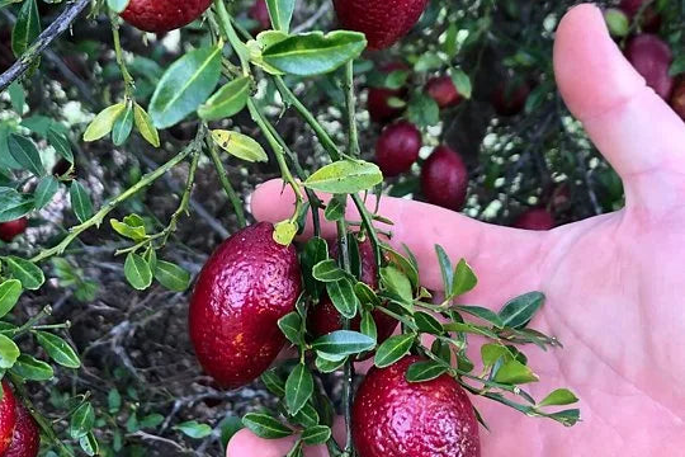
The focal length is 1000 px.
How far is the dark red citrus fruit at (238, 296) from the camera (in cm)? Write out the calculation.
Edges: (268, 224), (220, 388)
Actual size ~ 4.6 cm
Size in the image = sqrt((268 - 220)**2 + (388 - 224)**2) = 171 px
Depth = focal length * actual size / size in the image = 1000 * 4.6 / 171 = 26.9 cm
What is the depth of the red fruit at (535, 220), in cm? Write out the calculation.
Edges: (516, 221), (555, 221)
Actual size ~ 1.8 cm
Size in the image = 555 - 516 = 39 px
Depth = focal length * actual size / size in the image = 1000 * 1.8 / 39 = 46.2 cm
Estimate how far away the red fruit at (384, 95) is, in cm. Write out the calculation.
Edges: (392, 61), (380, 125)
Actual size ~ 3.0 cm
Size in the image = sqrt((392 - 380)**2 + (125 - 61)**2) = 65 px
Depth = focal length * actual size / size in the image = 1000 * 3.0 / 65 = 46.2 cm
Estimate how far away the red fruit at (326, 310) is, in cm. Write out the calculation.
Edges: (368, 240), (314, 335)
Actual size ~ 3.0 cm
Size in the image = sqrt((368 - 314)**2 + (335 - 240)**2) = 109 px
Depth = focal length * actual size / size in the image = 1000 * 3.0 / 109 = 27.5 cm
